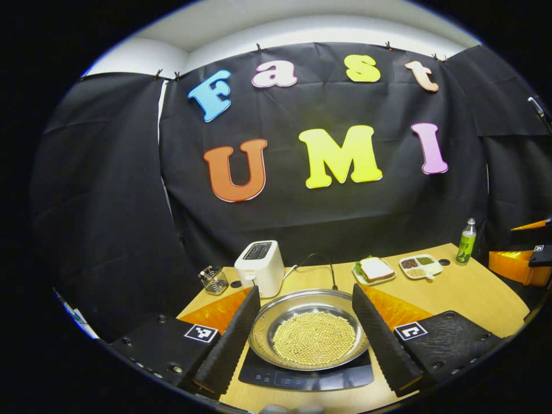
Of pixel (336, 206) and pixel (434, 301), the one nearer the lens is pixel (434, 301).
Along the camera's viewing axis, pixel (157, 163) is 29.6 in out.
The z-distance from the camera to pixel (269, 243) is 27.6 in.
Taking depth into account, pixel (434, 301) and pixel (332, 167) are 27.2 in apart.
The distance of pixel (415, 153) from pixel (157, 163) is about 48.7 in.
In camera coordinates, pixel (270, 171) has a depth of 30.8 in.
